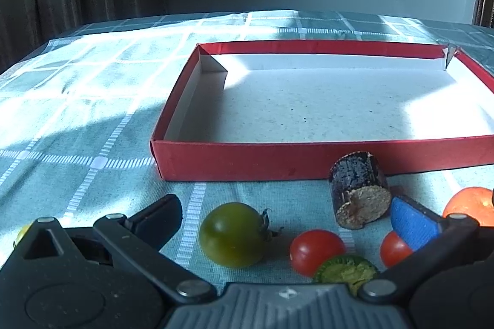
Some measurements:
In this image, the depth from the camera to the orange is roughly 15.3 centimetres.
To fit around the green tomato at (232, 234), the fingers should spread 3.4 centimetres.
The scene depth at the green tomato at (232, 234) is 14.2 centimetres.
